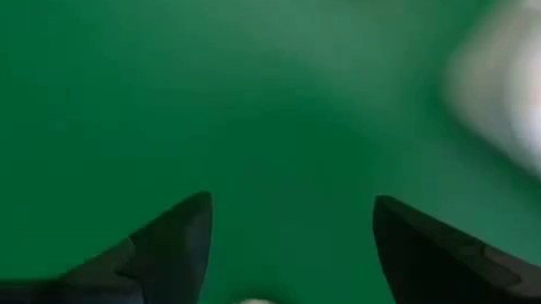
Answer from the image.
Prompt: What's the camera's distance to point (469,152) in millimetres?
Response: About 182 millimeters.

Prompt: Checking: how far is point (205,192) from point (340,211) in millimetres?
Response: About 73 millimeters.

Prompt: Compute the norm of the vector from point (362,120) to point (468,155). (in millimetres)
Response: About 55 millimeters.

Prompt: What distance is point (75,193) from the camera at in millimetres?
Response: About 205 millimeters.

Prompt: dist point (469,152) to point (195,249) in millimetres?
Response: About 154 millimeters.

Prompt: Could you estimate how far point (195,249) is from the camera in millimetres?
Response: About 85 millimeters.

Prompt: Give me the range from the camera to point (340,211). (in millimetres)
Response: About 194 millimeters.

